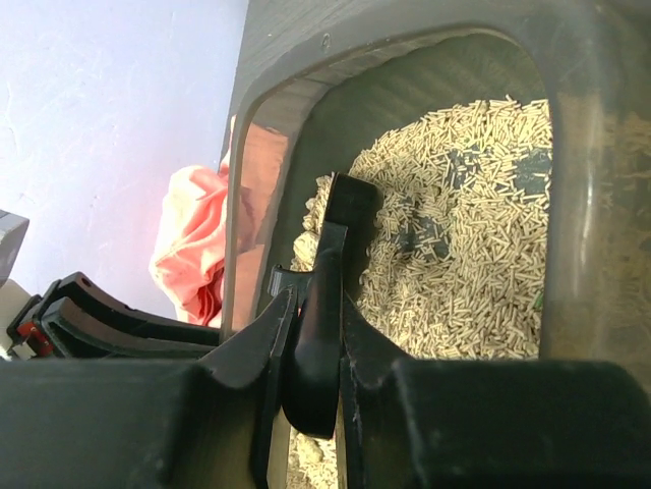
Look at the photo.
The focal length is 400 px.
How much farther into the scene does point [85, 227] lie than point [339, 53]? A rough figure will do. Roughly 48 cm
Check whether point [409, 205] lies at a greater depth than point [571, 57]. Yes
Which is further into the scene, point [318, 404] or point [240, 275]? Point [240, 275]
Between point [318, 404] and point [571, 57], how far is it? A rough figure will do. Roughly 8 cm
